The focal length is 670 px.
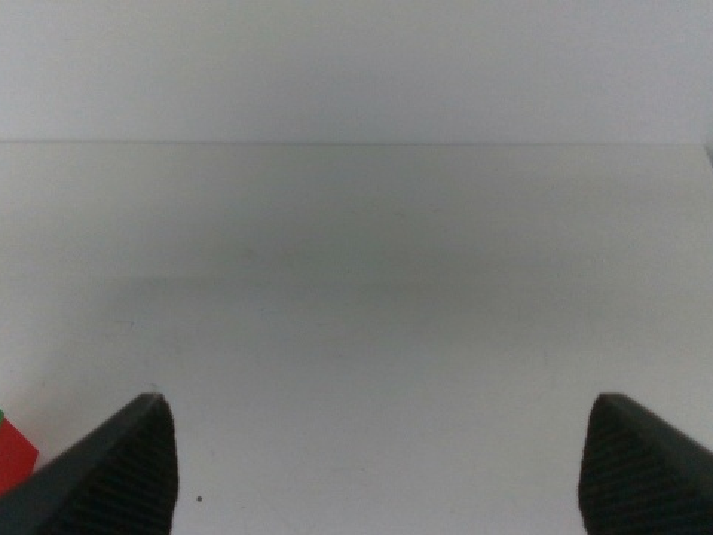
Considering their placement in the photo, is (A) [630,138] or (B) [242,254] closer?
(B) [242,254]

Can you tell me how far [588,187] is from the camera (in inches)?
22.89

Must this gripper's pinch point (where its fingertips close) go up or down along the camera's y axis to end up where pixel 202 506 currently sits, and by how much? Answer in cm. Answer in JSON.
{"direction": "down", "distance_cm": 11.6}

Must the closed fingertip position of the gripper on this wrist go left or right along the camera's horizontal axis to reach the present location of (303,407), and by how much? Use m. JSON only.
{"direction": "left", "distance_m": 0.040}

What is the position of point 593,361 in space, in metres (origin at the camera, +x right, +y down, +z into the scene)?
(0.164, 0.065, 0.471)

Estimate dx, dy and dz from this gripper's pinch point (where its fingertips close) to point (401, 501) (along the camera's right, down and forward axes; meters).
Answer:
(0.023, 0.112, 0.296)

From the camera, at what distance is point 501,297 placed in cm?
51.1

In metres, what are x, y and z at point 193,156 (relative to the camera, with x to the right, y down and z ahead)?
(-0.154, -0.105, 0.633)

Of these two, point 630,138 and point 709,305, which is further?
point 630,138

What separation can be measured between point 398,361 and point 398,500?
9.9 cm

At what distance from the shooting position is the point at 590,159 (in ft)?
1.985

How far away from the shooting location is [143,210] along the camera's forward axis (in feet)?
1.933

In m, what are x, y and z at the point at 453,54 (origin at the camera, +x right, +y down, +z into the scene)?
(0.082, -0.180, 0.569)

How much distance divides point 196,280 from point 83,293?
0.089m

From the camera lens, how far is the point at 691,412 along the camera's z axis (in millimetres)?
444

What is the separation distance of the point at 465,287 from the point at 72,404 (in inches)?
11.71

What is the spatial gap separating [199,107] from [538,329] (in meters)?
0.369

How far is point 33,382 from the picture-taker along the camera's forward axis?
1.566 feet

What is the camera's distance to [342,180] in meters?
0.604

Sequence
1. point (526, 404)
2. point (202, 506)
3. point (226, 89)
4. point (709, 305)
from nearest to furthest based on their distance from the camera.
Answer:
point (202, 506) → point (526, 404) → point (709, 305) → point (226, 89)

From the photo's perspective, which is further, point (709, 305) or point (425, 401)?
point (709, 305)

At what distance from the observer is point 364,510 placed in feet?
1.353

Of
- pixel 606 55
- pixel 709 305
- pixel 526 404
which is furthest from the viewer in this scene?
pixel 606 55

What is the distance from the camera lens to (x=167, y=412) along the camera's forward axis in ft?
0.368

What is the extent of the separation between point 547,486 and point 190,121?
452 millimetres

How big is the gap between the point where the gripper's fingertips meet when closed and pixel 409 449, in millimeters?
330

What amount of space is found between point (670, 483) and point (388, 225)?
0.480m
